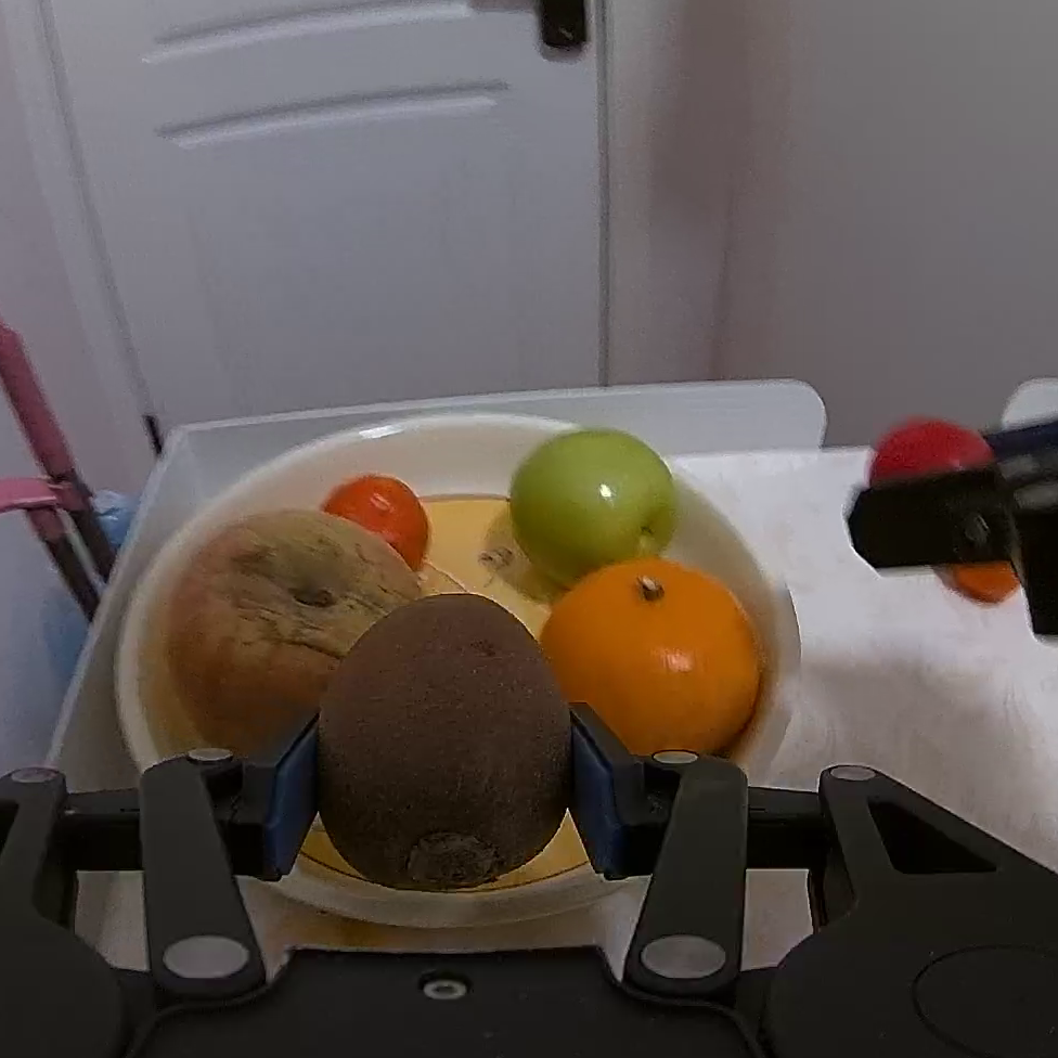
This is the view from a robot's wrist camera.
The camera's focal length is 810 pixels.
the brown kiwi near column 447, row 717, width
Use centimetres. Round it. Answer: 4 cm.
distance camera the brown kiwi near column 447, row 717
Use centimetres. Round it. Answer: 13 cm.
